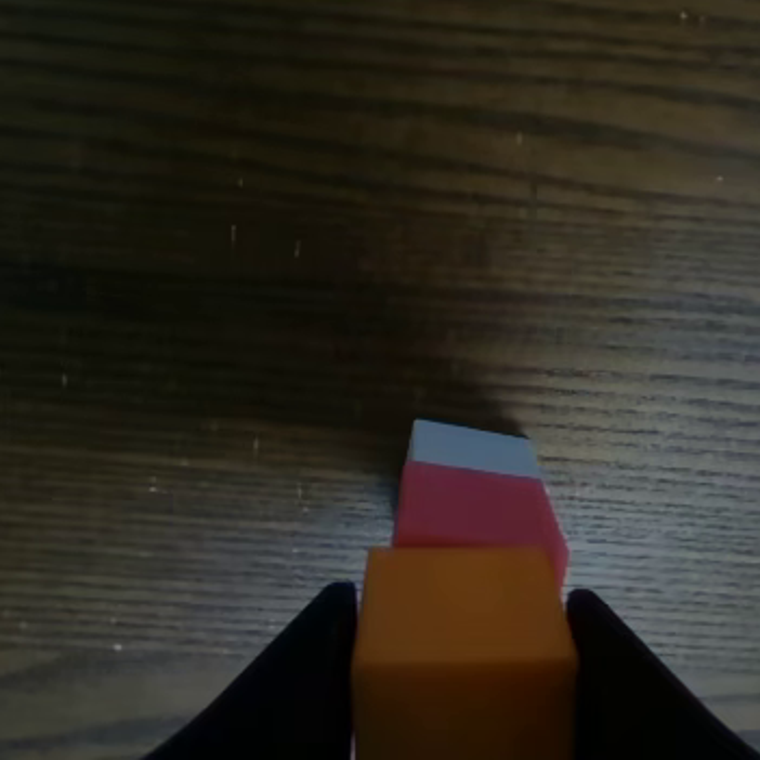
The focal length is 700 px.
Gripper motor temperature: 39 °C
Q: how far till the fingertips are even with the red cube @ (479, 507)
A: 27 mm
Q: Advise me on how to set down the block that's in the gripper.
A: Move it clear of the other block, lower it until it rests flat on the table, then open the fingers slowly.
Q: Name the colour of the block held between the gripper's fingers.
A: Orange.
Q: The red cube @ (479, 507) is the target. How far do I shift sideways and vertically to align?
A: 3 mm to the right, then 0 mm up
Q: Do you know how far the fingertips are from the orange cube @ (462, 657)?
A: 15 mm
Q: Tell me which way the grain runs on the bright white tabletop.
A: The tabletop is dark brown, not white.
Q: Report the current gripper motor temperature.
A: 39 °C.
